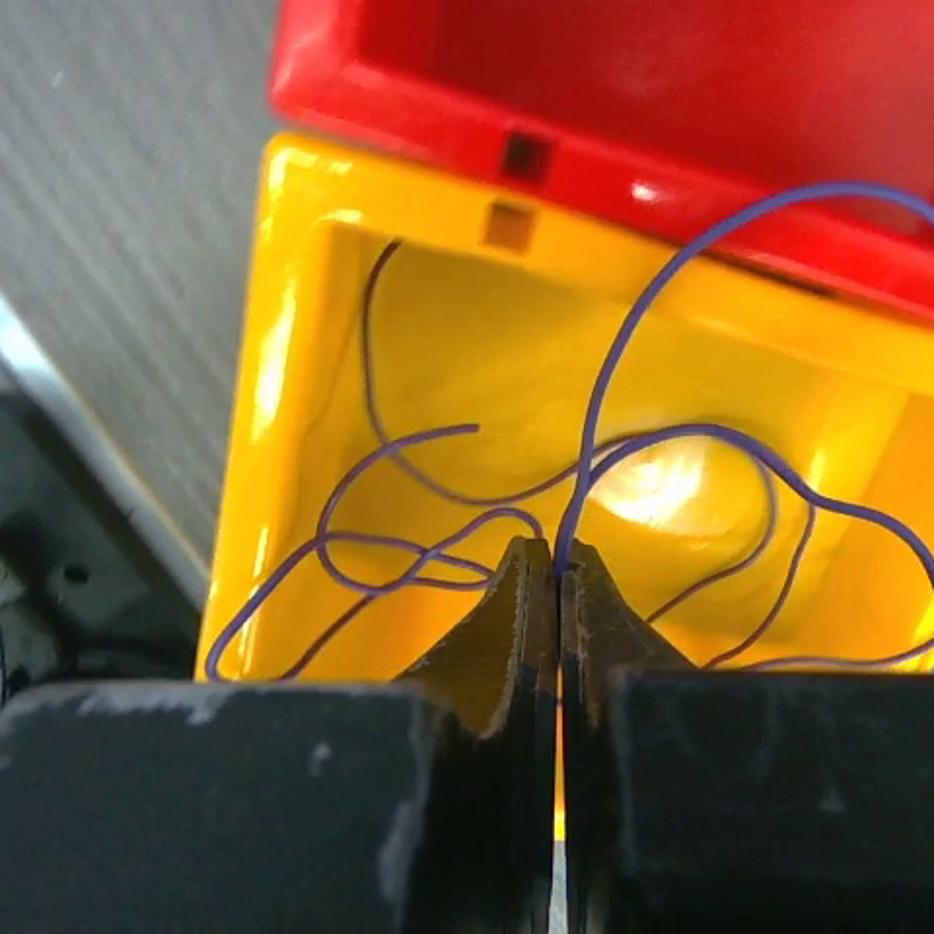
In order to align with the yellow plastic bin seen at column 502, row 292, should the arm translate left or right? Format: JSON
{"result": "left"}
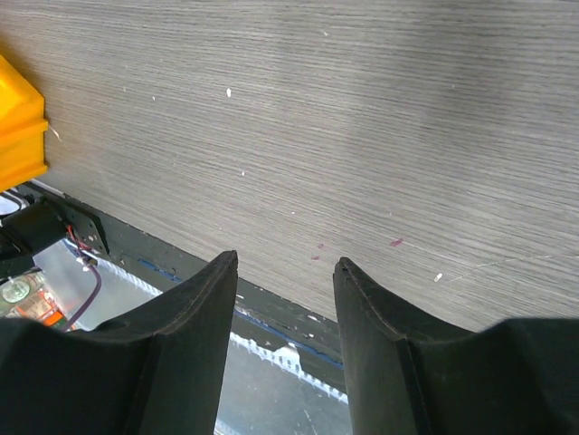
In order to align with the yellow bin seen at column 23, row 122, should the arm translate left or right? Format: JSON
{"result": "left"}
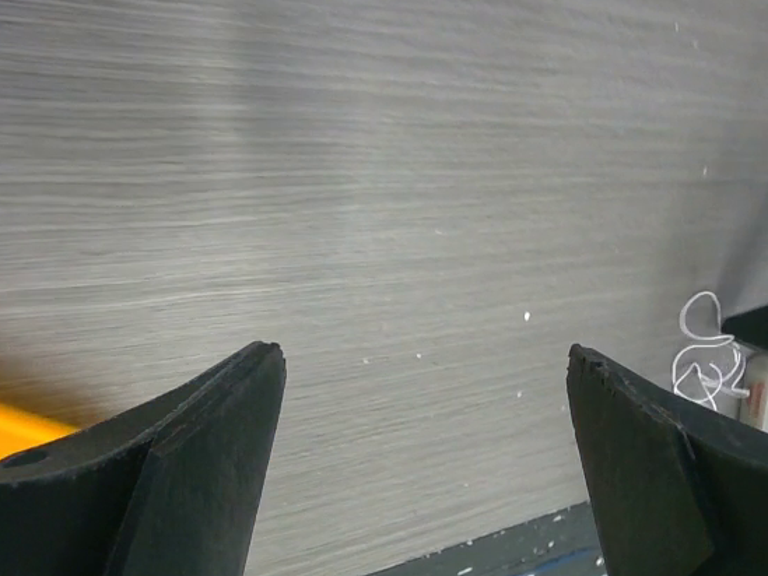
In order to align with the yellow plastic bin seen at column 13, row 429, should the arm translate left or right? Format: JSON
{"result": "left"}
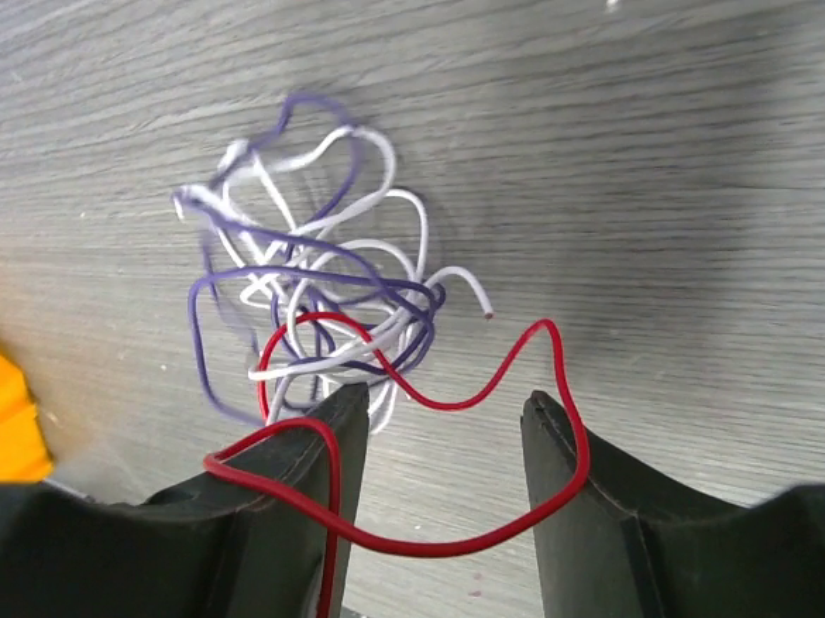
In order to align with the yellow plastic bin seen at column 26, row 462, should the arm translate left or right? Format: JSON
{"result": "left"}
